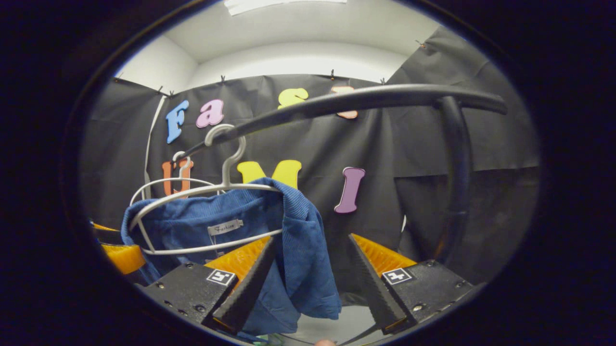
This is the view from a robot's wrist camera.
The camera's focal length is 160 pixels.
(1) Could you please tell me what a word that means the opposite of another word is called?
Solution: It is called an antonym.
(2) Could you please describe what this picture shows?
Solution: A wide-angle view from a gripper shows a blue garment and pale hangers by a dark rail, with colourful letters on a black backdrop behind.
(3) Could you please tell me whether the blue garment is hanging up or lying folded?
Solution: The blue garment is hanging up on a hanger.
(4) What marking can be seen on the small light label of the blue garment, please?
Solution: Dark, script-like writing
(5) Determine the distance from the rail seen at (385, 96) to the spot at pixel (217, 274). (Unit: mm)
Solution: 165
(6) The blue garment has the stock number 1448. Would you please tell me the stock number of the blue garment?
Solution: 1448
